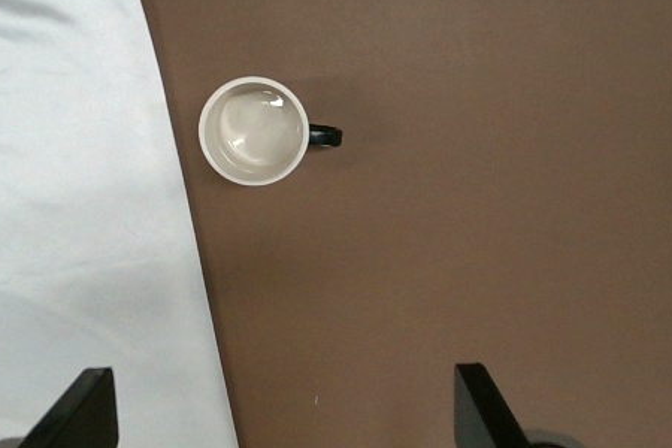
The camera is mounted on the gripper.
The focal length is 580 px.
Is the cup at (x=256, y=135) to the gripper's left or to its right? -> Left
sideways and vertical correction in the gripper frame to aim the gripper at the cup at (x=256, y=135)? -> Left: 5.4 centimetres and up: 3.9 centimetres
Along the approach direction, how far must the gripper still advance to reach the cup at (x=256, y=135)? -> Approximately 42.6 centimetres
